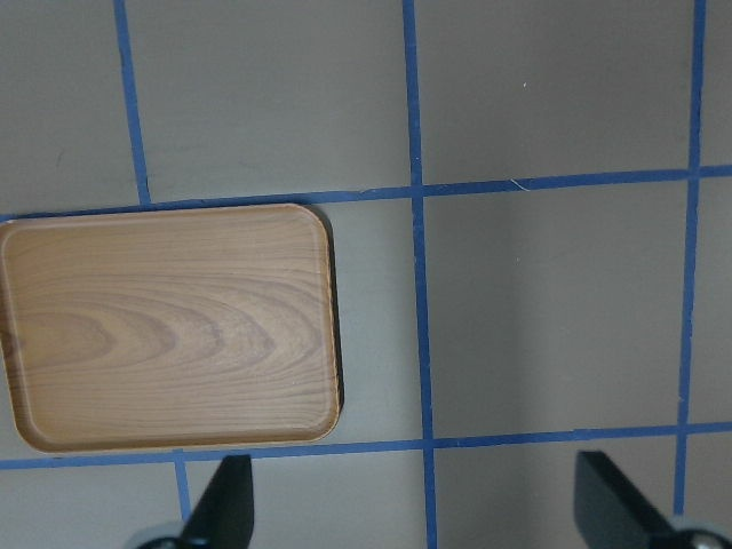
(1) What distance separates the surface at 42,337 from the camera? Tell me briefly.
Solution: The depth is 19.5 inches.
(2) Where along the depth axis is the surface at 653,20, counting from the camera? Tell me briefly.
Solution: The camera is 17.5 inches from the surface at 653,20.
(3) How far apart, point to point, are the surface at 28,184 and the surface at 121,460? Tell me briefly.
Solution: Best guess: 10.8 inches.
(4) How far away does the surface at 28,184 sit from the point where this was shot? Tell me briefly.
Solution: Depth: 18.6 inches.
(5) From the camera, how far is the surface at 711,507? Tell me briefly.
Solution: The camera is 20.5 inches from the surface at 711,507.
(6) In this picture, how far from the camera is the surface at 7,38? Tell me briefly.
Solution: Somewhere near 17.8 inches.
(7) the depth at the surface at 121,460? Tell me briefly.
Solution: 20.4 inches or so.
